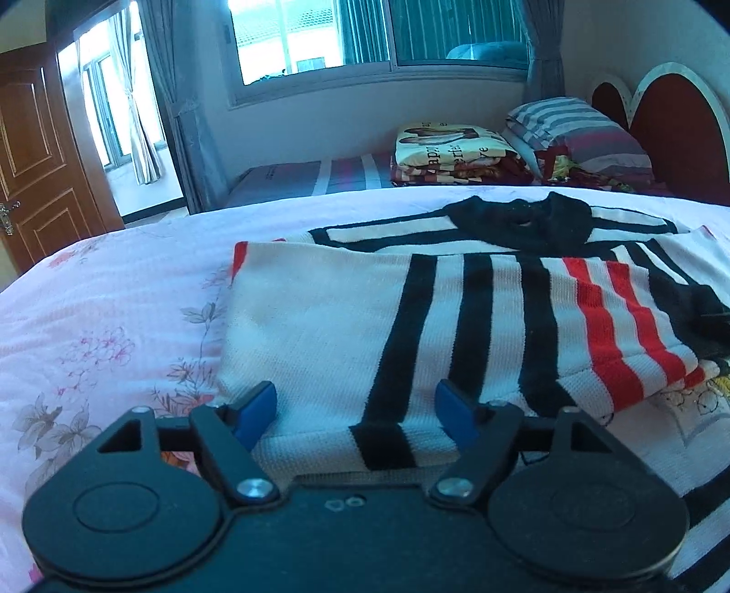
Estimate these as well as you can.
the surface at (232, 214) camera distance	0.37 meters
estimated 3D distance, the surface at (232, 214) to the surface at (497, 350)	0.33 meters
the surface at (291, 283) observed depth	0.19 meters
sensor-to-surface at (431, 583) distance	0.04 meters
